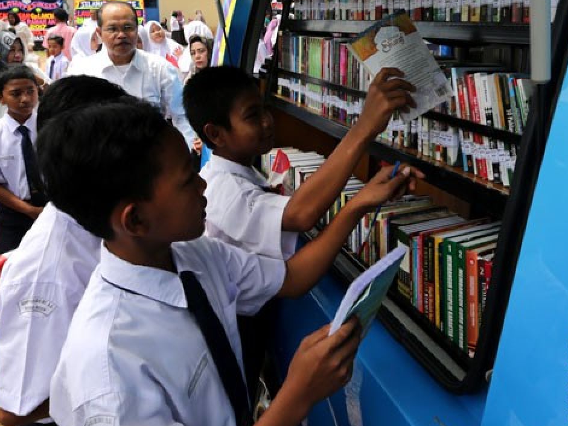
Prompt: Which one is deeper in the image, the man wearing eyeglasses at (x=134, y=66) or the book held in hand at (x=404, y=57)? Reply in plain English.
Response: The farther one is the man wearing eyeglasses.

